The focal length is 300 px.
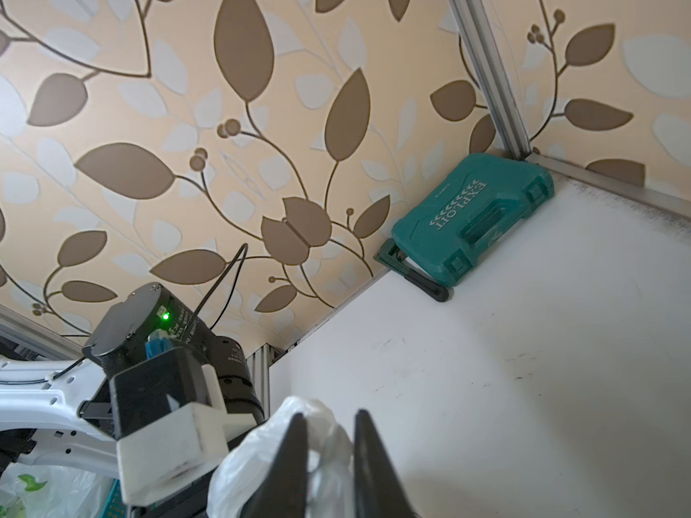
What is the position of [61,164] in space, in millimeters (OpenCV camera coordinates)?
(-488, -152, 486)

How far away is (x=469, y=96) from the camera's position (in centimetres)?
61.3

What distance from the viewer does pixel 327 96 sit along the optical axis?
1.786 ft

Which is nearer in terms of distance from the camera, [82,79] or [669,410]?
[669,410]

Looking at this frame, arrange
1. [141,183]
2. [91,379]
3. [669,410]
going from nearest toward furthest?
[91,379] < [669,410] < [141,183]

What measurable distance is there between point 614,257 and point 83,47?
31.42 inches

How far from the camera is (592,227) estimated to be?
18.34 inches

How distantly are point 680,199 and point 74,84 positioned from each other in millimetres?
869

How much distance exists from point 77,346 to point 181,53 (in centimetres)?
63.7

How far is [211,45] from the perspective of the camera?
1.525ft

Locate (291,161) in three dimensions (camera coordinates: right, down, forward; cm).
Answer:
(-10.6, -17.6, 58.1)

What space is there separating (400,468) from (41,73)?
0.750 meters

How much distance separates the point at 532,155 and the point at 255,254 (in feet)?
1.970

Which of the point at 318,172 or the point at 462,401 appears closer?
the point at 462,401

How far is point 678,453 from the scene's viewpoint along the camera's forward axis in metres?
0.294

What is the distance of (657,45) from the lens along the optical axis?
0.341 metres

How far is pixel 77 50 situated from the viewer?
424 mm

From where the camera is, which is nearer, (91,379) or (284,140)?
(91,379)

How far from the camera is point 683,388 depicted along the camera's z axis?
1.038ft

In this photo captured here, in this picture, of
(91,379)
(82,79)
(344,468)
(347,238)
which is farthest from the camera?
(347,238)

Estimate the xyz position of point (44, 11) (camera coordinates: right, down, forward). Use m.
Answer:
(-0.427, -0.326, 0.397)

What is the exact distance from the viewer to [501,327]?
1.491 ft

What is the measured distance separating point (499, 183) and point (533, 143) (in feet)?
0.483
